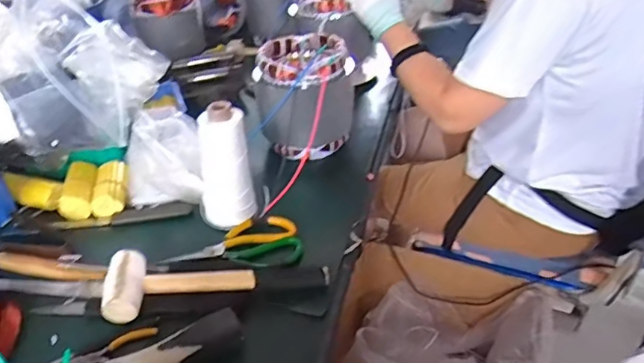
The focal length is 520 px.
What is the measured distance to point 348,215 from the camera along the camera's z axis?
907 mm

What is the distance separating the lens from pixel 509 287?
1116 mm

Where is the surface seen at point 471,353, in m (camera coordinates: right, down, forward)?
(0.319, 0.373, 1.167)

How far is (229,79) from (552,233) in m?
0.702

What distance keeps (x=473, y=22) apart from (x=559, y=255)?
503mm

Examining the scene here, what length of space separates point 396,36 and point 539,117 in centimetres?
30.4

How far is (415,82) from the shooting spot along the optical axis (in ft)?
3.167

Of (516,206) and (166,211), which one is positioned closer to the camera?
(166,211)

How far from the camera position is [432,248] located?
118.2 cm

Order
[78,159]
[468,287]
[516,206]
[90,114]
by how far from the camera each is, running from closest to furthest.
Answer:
[90,114] → [78,159] → [516,206] → [468,287]

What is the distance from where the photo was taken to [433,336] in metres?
1.156

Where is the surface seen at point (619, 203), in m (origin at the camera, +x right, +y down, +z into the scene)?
(0.532, 0.043, 1.028)

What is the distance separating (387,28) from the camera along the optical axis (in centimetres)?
105.6

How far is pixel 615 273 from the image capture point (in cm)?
104.1

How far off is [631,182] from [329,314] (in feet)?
2.234

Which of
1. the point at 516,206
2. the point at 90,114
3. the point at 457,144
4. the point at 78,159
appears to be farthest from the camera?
the point at 457,144

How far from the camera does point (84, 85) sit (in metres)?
0.815

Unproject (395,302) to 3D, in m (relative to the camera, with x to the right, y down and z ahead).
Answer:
(0.163, 0.273, 1.203)

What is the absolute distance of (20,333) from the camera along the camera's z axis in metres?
0.576

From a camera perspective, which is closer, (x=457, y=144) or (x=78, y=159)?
(x=78, y=159)

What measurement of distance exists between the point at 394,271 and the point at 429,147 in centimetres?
33.5

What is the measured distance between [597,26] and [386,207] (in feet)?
1.837

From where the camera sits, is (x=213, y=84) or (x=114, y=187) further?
(x=213, y=84)
